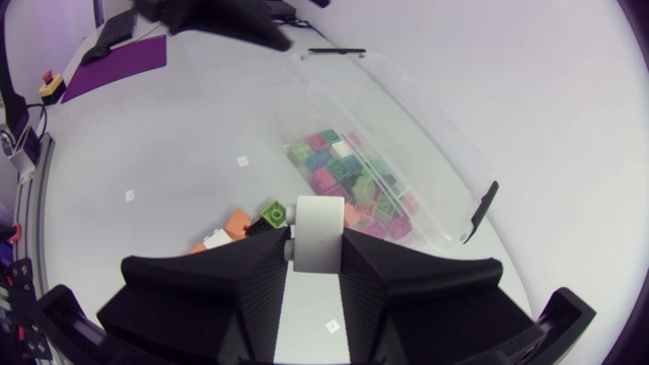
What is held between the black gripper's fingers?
A white toy brick
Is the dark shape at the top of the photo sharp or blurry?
The dark shape at the top looks blurry.
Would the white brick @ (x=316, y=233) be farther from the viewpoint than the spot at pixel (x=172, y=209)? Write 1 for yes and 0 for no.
0
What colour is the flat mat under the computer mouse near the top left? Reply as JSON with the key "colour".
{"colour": "purple"}
